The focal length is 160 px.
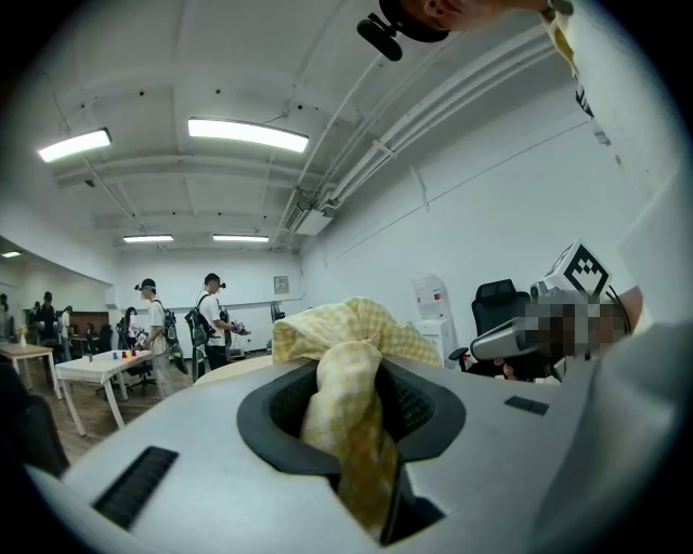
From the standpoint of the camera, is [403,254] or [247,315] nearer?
[403,254]

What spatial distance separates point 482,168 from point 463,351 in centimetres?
200.0

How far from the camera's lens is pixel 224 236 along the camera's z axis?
3558 millimetres

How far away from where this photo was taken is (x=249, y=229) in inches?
183.20

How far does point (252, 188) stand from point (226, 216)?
54.30 inches

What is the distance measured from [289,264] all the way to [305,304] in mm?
1749

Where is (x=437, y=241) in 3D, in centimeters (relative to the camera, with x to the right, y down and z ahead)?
(119.2, -40.2, 195.2)

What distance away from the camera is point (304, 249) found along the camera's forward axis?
242.42 inches

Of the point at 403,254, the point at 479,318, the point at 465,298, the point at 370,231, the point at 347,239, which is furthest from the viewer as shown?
the point at 347,239

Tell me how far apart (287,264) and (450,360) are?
20.095 feet

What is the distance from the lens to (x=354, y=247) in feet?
11.48

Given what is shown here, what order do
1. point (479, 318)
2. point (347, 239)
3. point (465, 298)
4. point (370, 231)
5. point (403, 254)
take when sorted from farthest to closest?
1. point (347, 239)
2. point (370, 231)
3. point (403, 254)
4. point (465, 298)
5. point (479, 318)

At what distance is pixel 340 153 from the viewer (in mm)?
2383

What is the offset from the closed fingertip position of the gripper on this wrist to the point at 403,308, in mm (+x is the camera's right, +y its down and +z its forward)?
(864, 510, 2296)

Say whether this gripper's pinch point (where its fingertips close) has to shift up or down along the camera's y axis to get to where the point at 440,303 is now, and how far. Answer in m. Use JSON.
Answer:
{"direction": "down", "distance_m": 0.299}

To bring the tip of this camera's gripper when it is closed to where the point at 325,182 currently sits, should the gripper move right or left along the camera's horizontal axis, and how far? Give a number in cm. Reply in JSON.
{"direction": "left", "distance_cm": 44.5}

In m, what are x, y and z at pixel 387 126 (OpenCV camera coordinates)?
(0.665, -2.425, 2.112)

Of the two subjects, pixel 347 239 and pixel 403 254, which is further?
pixel 347 239

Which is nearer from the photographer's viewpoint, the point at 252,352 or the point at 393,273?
the point at 393,273

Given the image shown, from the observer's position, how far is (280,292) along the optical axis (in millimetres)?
5926

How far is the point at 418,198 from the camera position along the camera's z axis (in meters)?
2.18

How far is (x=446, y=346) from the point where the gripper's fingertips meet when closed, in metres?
1.92

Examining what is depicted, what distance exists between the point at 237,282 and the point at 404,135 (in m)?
6.07

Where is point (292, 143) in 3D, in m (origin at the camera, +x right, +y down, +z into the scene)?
(-0.653, -1.570, 1.619)

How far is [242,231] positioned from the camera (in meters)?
4.58

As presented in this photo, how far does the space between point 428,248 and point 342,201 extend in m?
1.83

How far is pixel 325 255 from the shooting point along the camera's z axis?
4694mm
